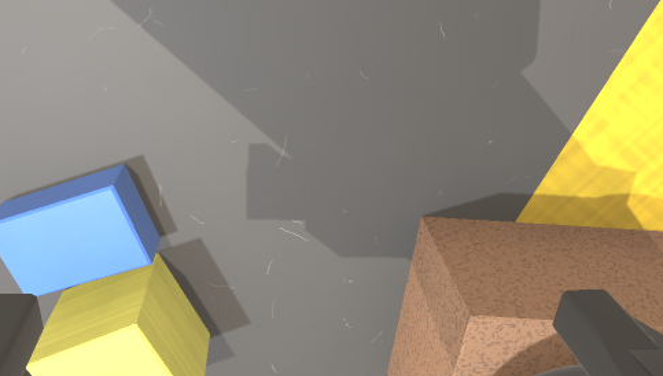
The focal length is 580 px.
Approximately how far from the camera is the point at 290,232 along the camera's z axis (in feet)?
0.89

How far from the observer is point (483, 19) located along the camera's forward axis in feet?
0.78

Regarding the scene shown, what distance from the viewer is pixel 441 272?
24.3 cm

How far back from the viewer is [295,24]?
23.0cm

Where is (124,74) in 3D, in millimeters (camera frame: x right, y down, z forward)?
(-86, -47, 231)

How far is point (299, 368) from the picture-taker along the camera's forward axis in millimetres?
310

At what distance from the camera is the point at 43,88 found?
0.23 meters

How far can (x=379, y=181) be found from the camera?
10.43 inches

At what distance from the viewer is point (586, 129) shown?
0.26 m

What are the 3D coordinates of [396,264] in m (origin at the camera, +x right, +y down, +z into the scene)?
(0.030, 0.037, 0.285)
